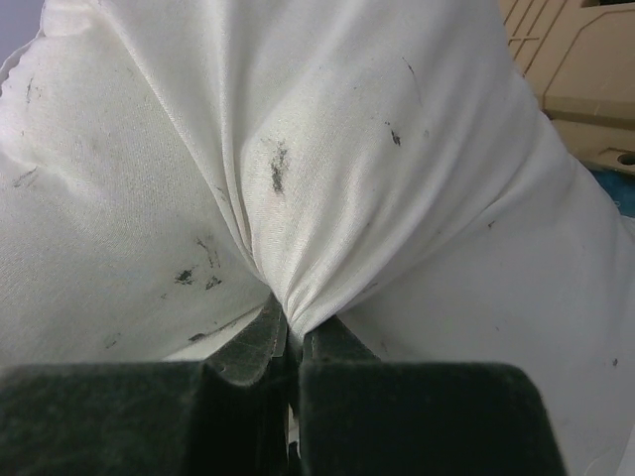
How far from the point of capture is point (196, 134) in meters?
0.117

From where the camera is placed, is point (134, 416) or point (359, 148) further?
point (359, 148)

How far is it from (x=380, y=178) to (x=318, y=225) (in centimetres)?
2.1

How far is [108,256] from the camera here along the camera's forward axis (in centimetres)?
12.3

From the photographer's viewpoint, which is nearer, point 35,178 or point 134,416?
point 134,416

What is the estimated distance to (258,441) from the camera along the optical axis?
0.056m

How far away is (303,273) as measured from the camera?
106 millimetres

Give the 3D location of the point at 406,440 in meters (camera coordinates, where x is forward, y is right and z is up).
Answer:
(0.029, 0.006, -0.015)

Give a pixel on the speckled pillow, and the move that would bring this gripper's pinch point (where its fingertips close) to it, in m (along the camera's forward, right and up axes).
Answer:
[299,149], offset (-0.043, 0.000, 0.044)

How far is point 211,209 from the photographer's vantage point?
0.124 m

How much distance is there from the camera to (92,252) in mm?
122

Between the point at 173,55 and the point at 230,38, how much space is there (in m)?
0.019

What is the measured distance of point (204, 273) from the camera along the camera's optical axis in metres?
0.129

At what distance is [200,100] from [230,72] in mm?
12

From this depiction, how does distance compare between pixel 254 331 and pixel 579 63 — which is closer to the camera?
pixel 254 331

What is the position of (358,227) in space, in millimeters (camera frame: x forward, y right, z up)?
(103, 10, 4)

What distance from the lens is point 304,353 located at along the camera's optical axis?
3.24 inches

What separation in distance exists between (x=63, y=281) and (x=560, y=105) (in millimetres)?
372
